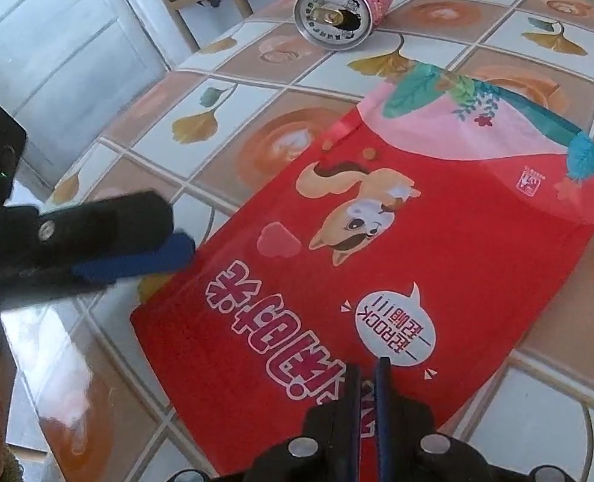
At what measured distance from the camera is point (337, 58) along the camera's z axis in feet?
0.840

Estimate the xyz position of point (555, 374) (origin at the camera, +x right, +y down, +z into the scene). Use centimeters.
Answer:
(8.8, 4.5, 9.8)

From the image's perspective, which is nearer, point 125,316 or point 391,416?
point 391,416

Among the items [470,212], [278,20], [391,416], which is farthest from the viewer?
[278,20]

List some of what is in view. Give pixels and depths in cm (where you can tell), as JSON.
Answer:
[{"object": "white door", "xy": [38, 9]}, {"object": "red can", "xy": [344, 9], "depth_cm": 22.7}, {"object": "flat red snack bag", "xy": [398, 250], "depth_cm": 14.0}]

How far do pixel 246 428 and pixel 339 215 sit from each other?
0.096 metres

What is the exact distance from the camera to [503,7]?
9.83 inches

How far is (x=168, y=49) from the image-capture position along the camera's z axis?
1500 millimetres

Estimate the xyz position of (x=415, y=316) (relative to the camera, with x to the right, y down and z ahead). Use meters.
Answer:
(0.042, 0.026, 0.123)

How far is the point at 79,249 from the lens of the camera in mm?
101

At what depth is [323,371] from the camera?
0.124 m

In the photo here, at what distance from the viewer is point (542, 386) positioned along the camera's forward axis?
0.098 metres

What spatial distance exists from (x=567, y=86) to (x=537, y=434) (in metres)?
0.206

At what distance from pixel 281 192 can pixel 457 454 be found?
0.143 meters

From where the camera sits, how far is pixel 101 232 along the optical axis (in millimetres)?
103

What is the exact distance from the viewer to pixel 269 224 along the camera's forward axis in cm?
17.1

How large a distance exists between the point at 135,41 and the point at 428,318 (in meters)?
1.820

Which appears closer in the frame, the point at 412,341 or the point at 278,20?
the point at 412,341
